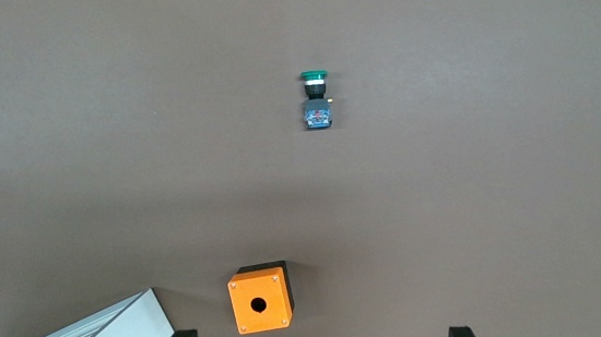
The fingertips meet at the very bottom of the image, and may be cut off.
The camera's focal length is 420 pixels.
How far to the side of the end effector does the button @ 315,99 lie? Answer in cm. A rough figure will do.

4 cm left.

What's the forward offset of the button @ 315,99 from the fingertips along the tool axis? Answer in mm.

429 mm.

